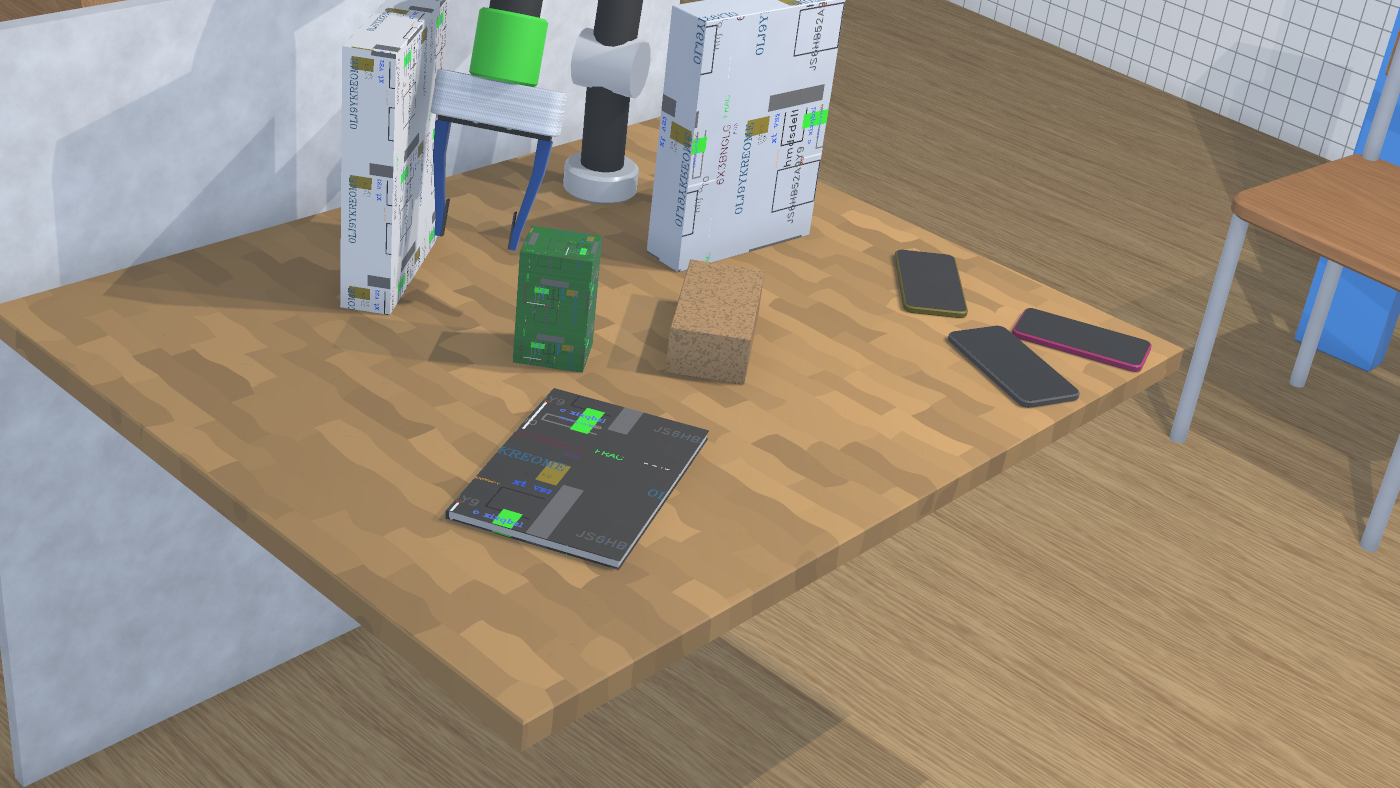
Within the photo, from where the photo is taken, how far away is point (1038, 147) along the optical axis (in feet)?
13.91

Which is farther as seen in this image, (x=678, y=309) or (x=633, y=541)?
(x=678, y=309)

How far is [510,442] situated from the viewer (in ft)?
5.36

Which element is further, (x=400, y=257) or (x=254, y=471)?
(x=400, y=257)

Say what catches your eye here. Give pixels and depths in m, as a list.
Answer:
- book [580, 478]: 1.594 m

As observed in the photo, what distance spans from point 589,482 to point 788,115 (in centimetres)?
60.2

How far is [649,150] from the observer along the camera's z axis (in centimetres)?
229.3

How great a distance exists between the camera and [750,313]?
1814mm

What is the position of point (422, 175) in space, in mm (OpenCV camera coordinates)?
(-295, -232, 1881)

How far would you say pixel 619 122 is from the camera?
210.2 centimetres

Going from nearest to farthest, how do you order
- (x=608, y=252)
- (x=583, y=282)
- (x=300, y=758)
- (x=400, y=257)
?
(x=583, y=282) < (x=400, y=257) < (x=608, y=252) < (x=300, y=758)

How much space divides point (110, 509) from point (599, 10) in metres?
0.80

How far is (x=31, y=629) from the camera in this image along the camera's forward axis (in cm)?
199.8

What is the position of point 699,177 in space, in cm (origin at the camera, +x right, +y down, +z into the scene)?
(-0.1, -23.8, 194.9)

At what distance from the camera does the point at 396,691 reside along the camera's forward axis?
2.31 m

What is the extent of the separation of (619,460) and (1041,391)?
47.8 centimetres

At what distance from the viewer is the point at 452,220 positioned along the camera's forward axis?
80.67 inches

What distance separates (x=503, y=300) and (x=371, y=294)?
0.475ft
